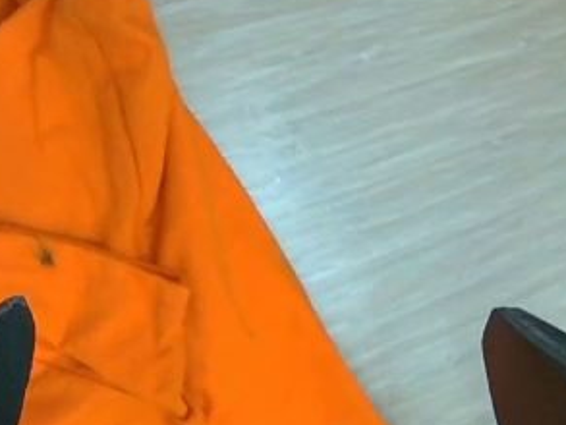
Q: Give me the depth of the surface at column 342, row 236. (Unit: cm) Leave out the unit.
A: 40.3
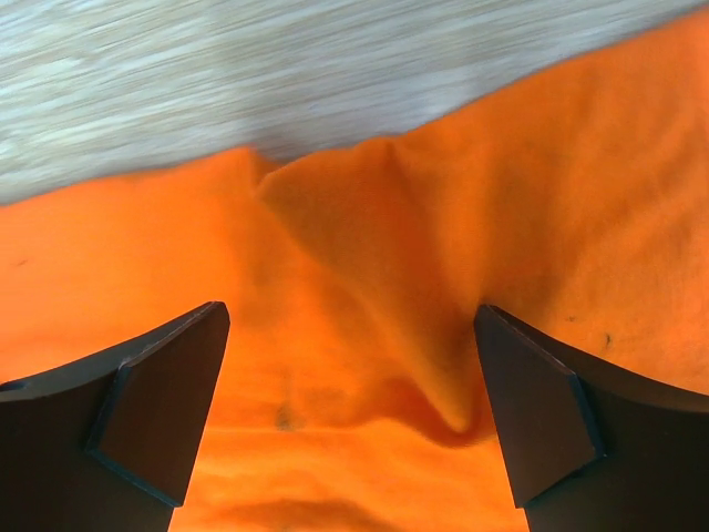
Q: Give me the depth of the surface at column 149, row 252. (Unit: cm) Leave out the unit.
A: 17.3
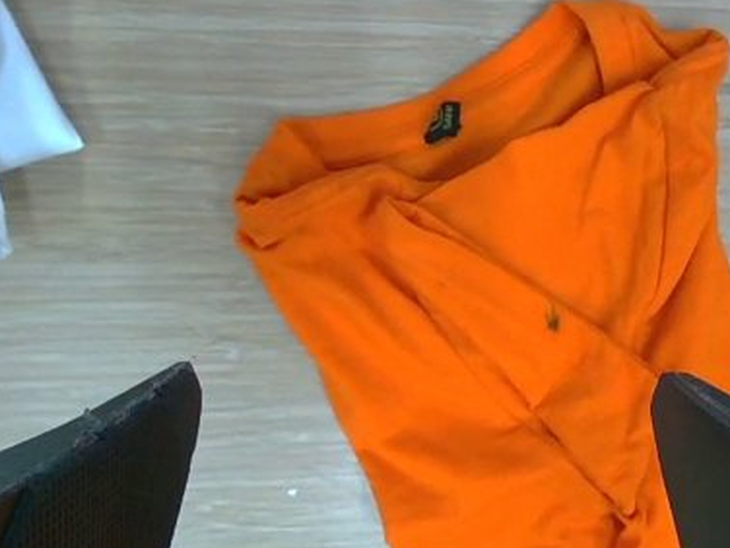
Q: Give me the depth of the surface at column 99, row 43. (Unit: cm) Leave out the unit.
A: 34.9
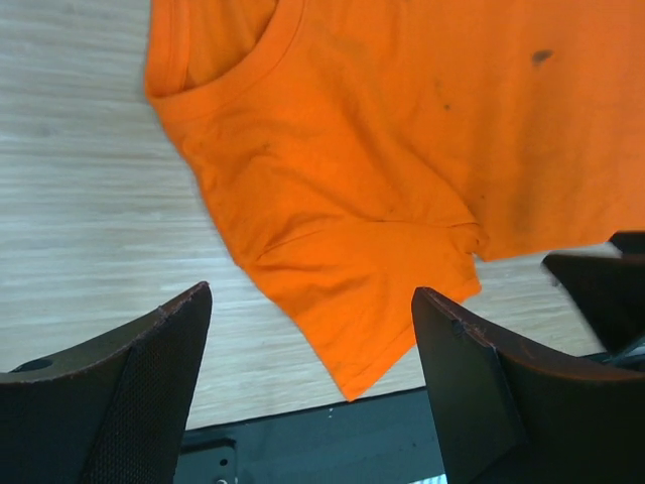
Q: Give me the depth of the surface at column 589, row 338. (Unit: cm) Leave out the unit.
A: 45.9
